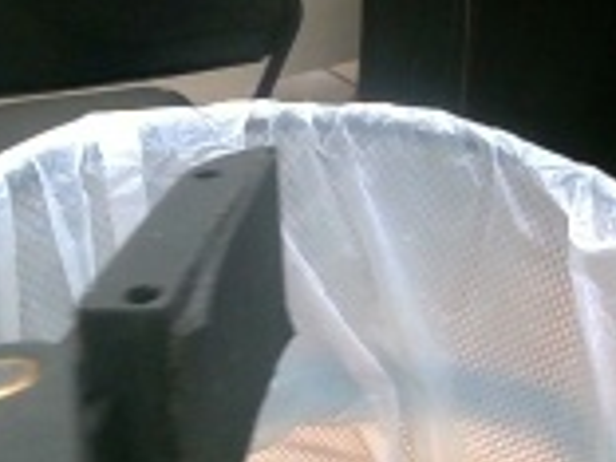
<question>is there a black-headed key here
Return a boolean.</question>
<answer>False</answer>
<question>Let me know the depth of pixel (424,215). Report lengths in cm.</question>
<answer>29.6 cm.</answer>
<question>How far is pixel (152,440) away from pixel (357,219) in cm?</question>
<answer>22.9 cm.</answer>
